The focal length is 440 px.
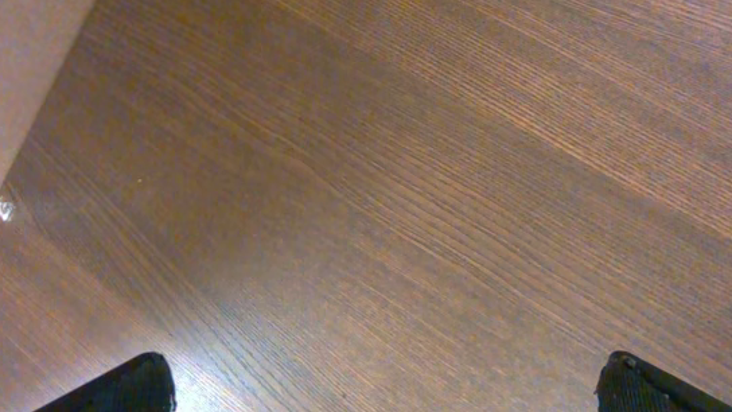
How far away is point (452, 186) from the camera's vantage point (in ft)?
1.015

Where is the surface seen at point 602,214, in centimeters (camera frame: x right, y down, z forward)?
(15.7, 0.6, 28.0)

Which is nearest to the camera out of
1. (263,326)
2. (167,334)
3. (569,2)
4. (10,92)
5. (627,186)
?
(627,186)

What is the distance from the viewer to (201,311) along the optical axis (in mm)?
358

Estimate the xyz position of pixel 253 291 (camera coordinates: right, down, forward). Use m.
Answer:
(-0.087, 0.067, 0.346)

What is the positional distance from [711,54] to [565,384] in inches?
9.23

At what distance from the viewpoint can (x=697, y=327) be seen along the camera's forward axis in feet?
0.845

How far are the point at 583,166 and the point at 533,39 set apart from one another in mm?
96

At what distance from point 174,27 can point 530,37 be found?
0.972ft

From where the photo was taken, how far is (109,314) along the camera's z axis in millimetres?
383

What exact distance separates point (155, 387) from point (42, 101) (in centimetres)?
44.2

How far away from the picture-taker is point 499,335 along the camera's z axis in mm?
291

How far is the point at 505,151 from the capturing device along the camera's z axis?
301 mm

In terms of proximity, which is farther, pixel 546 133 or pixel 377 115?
pixel 377 115

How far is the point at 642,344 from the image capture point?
26.5 cm

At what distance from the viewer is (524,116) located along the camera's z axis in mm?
300

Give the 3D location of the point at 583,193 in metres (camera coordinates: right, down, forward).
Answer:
(0.146, -0.009, 0.284)

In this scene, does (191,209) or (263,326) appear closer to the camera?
(263,326)

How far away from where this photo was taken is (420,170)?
12.48 inches

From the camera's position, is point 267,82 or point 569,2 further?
point 267,82

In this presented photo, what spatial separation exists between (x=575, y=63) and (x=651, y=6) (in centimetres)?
6.1

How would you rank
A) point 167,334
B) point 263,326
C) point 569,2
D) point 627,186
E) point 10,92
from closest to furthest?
point 627,186 < point 569,2 < point 263,326 < point 167,334 < point 10,92

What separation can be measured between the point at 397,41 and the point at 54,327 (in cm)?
38.6
